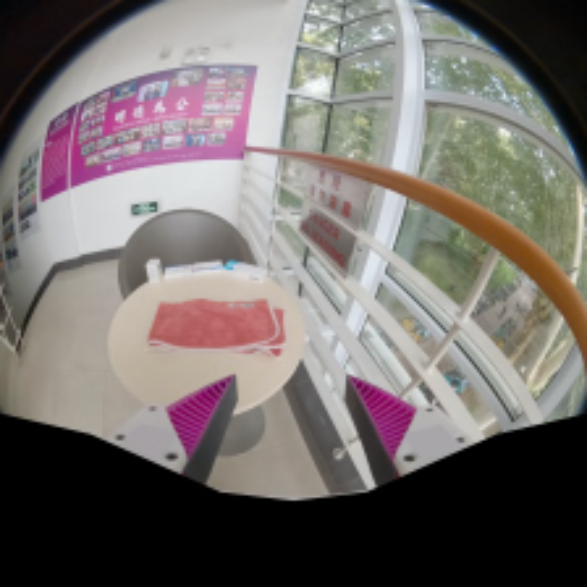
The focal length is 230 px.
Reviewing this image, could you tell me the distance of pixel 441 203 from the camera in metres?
0.317

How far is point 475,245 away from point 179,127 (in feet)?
9.005

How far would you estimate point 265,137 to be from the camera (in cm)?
204.7

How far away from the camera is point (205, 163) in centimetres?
201.0

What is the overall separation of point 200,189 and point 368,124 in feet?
6.136

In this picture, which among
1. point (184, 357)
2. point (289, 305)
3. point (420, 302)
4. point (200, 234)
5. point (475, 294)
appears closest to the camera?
point (475, 294)

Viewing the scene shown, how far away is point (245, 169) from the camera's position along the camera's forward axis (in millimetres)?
2122

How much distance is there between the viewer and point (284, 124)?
2.087 m

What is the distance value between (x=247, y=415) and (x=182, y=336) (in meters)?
0.760

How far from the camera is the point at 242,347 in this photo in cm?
52.5

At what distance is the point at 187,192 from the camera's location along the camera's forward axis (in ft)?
6.987

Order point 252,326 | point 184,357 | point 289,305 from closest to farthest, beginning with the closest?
point 184,357 → point 252,326 → point 289,305

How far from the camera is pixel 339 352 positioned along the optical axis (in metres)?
1.799

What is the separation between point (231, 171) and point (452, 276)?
2.294m

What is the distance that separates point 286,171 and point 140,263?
7.015 feet

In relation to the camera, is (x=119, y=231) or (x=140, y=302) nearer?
(x=140, y=302)

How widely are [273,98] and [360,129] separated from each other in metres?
0.991

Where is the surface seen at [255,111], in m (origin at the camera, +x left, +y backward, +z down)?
(0.403, -1.815, -1.906)

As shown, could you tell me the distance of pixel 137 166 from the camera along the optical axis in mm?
1697

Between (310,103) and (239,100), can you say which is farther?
(310,103)

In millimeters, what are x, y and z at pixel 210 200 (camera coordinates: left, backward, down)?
(917, -2281, -1020)

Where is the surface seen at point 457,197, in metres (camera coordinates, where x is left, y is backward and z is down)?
(-0.279, -0.290, -0.162)

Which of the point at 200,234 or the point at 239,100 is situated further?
the point at 239,100
